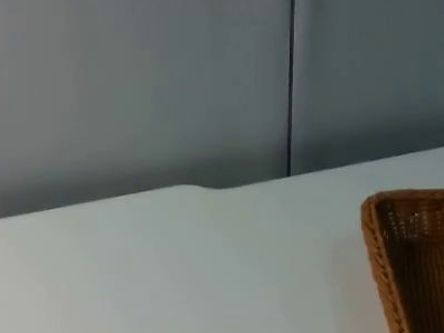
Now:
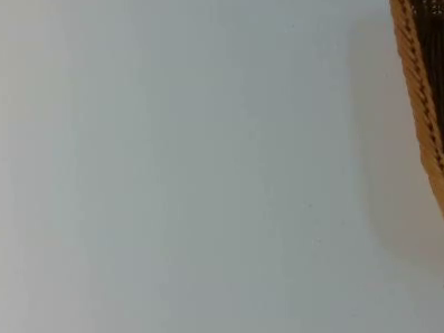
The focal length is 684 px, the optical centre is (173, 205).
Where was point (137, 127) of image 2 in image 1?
out of view
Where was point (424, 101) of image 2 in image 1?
[400, 321]
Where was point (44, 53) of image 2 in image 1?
[61, 274]
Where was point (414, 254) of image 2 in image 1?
out of view
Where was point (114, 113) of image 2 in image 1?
[124, 330]
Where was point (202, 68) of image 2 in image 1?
[203, 287]
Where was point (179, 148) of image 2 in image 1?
out of view
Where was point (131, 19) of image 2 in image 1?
[138, 242]
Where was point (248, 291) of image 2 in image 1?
out of view
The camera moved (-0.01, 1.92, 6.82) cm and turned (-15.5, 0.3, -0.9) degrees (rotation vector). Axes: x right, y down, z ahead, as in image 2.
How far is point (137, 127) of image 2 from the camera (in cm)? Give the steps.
Match in image 1: out of view, so can't triangulate
Estimated depth ≈ 57.7 cm
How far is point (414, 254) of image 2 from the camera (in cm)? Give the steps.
Match in image 1: out of view, so can't triangulate
Estimated depth ≈ 47.5 cm
